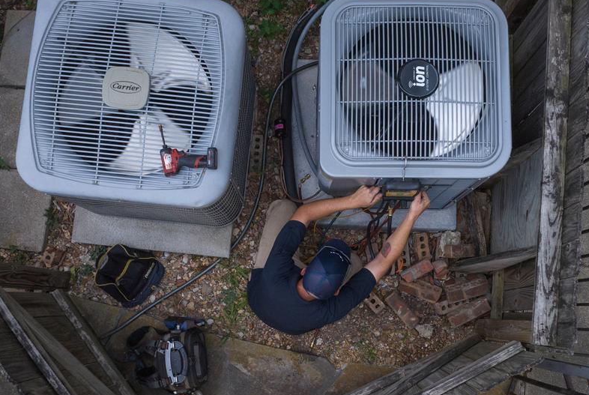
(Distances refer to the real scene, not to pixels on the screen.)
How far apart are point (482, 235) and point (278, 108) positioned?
5.73ft

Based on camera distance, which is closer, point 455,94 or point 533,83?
point 455,94

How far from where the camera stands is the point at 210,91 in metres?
2.01

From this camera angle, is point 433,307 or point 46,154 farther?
point 433,307

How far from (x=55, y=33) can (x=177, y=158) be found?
840mm

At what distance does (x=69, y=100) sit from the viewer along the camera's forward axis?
1939mm

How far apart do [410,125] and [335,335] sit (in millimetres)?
1856

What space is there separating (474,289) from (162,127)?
7.90ft

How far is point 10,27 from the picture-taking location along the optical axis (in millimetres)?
3408

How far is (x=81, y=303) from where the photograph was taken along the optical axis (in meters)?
3.21

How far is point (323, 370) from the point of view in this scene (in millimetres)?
3151

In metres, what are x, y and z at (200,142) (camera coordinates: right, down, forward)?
(-0.43, -0.25, 1.99)

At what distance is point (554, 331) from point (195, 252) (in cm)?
222

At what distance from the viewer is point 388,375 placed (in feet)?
9.74

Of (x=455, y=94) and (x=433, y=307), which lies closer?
(x=455, y=94)

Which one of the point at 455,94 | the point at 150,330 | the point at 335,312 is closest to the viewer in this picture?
the point at 455,94

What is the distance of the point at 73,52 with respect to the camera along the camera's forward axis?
6.50 ft

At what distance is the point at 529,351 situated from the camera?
2355 millimetres

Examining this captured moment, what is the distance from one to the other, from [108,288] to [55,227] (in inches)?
29.4

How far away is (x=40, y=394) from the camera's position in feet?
7.12

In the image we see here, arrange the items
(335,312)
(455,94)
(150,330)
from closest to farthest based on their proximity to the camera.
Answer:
1. (455,94)
2. (335,312)
3. (150,330)

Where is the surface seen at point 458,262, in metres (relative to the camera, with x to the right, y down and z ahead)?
(1.18, 0.47, 3.15)

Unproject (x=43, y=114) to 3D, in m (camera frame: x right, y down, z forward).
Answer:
(-1.13, -0.38, 1.96)
